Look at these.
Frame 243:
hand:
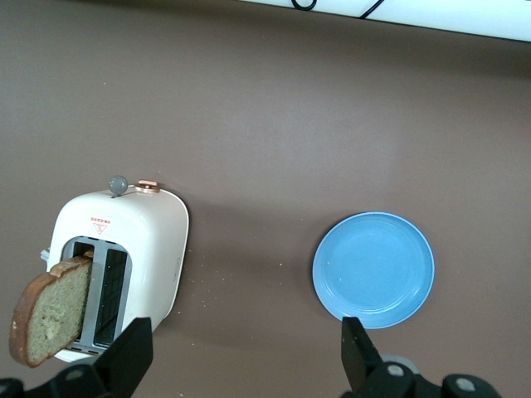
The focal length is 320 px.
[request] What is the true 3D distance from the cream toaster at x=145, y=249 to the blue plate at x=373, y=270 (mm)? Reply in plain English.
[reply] Roughly 366 mm in a straight line.
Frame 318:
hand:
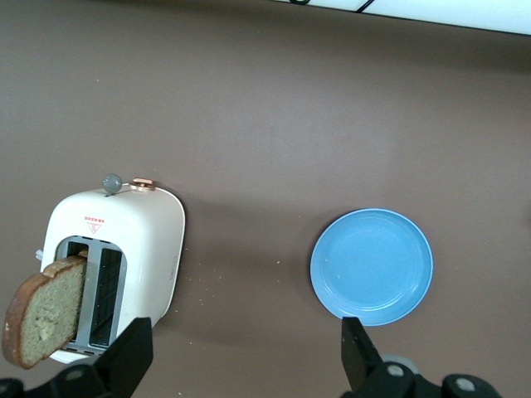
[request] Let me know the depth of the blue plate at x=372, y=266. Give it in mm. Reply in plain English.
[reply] Roughly 539 mm from the viewpoint.
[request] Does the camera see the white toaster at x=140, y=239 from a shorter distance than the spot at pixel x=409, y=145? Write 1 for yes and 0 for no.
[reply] 1
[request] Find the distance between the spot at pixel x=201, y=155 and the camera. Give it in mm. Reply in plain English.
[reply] 528 mm from the camera.
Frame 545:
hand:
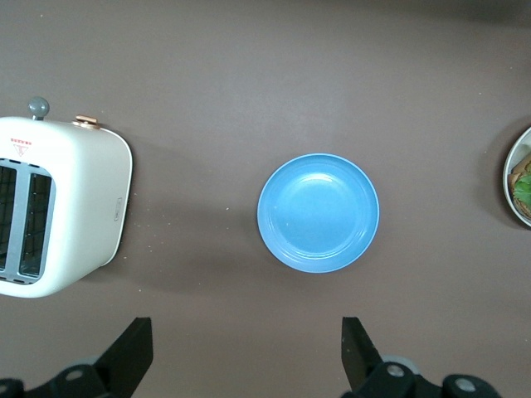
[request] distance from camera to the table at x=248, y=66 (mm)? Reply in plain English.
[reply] Looks like 514 mm.
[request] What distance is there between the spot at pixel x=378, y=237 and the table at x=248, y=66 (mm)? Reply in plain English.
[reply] Best guess: 358 mm.
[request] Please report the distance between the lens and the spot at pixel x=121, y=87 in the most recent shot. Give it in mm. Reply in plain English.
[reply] It's about 516 mm away.
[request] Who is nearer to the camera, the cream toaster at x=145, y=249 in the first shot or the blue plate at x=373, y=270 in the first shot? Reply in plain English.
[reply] The cream toaster is closer to the camera.
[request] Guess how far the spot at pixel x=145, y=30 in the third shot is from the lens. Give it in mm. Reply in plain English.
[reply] Maybe 505 mm.
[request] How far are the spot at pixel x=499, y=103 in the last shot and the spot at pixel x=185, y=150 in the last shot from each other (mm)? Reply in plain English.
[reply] It comes to 526 mm.
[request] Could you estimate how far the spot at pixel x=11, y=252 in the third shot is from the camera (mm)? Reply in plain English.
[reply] The depth is 390 mm.
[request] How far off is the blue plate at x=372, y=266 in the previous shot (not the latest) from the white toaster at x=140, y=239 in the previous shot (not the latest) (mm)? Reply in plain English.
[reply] ~369 mm
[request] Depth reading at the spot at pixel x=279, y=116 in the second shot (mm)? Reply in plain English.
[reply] It's roughly 520 mm from the lens.
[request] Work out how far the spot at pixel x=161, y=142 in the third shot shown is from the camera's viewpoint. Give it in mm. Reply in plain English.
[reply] It's roughly 529 mm from the lens.
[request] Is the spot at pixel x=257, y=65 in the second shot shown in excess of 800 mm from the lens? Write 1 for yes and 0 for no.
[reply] 0
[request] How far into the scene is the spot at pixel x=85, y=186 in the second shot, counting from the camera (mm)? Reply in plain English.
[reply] It's 536 mm away.
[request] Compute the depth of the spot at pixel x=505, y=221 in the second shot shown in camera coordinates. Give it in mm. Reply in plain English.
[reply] Depth: 534 mm.
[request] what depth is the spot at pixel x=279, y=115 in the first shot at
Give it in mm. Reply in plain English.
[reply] Around 525 mm.
